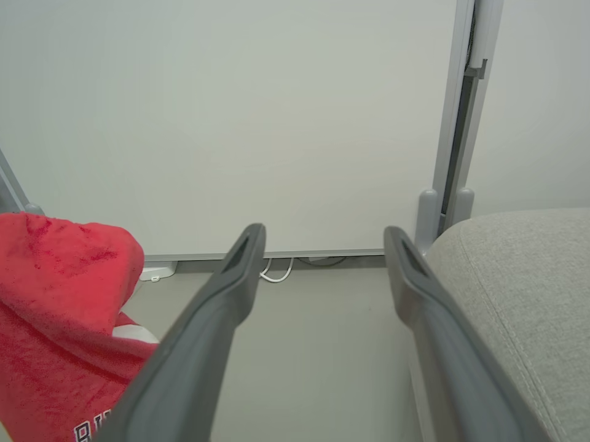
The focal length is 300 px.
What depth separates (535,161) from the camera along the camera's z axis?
1.857ft

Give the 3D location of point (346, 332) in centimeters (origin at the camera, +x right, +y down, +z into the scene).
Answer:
(11.0, 23.8, 63.2)

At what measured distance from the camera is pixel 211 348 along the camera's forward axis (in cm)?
7.0

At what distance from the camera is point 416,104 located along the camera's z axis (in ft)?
1.79

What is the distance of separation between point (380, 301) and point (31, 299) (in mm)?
634

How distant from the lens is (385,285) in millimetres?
729

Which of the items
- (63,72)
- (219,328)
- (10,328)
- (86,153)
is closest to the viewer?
(219,328)

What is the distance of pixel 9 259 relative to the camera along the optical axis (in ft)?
0.60

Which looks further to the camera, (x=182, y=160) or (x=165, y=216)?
(x=165, y=216)

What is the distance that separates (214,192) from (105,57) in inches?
12.46

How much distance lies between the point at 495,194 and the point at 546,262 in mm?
430

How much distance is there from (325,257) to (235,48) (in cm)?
54.3

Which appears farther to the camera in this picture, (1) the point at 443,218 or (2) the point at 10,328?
(1) the point at 443,218

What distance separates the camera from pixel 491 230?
1.066 ft

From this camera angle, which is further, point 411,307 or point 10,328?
point 10,328

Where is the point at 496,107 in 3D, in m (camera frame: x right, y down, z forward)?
(0.381, -0.218, 0.526)

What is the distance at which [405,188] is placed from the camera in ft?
2.10

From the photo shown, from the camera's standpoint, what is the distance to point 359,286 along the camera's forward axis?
740mm

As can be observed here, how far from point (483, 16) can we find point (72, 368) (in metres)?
0.68

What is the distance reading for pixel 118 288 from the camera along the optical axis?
0.21 m

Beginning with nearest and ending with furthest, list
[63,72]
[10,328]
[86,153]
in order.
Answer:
[10,328] → [63,72] → [86,153]

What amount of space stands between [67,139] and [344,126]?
58.4 cm

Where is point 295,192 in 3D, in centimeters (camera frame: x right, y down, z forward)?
(0.1, -6.4, 67.5)
